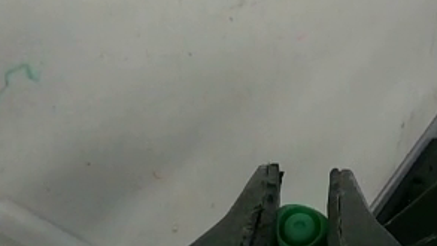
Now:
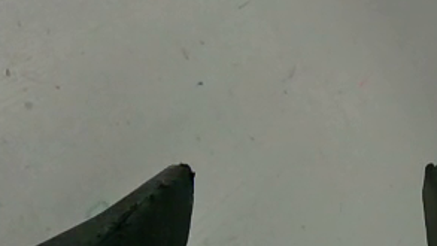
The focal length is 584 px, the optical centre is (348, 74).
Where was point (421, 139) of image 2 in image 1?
[336, 110]
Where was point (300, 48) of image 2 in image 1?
out of view
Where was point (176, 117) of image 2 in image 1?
[123, 4]
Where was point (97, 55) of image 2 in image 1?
out of view
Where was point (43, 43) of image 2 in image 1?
out of view
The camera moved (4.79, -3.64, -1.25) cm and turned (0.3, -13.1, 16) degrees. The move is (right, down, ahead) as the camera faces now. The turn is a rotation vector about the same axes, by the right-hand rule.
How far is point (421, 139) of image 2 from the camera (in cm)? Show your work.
Match in image 1: (336, 110)
Lens distortion: small
Without the rotation = (336, 110) rotated by (-0.3, 13.1, -16) degrees = (481, 97)
Shift in x = 481 - 421 = 60 px
Pixels from centre = 481 - 348 = 133 px
Depth = (focal length * move right - pixels from centre * move ahead) / shift = (584 * 4.79 - 133 * (-1.25)) / 60 = (2797.36 - (-166.25)) / 60 = 2963.61 / 60 = 49.4 cm
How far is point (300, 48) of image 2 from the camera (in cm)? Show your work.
Match in image 1: out of view, so can't triangulate
Estimated depth ~ 42.7 cm
